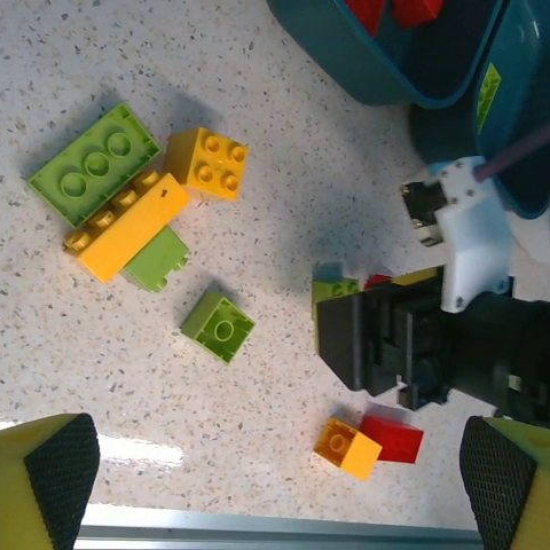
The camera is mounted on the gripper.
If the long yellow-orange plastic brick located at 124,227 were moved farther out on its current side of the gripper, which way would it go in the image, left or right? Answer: left
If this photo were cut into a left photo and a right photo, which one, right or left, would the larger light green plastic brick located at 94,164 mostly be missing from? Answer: right
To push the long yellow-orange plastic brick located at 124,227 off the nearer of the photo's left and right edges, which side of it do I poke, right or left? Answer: right
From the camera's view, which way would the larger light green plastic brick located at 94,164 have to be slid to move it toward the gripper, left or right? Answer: right
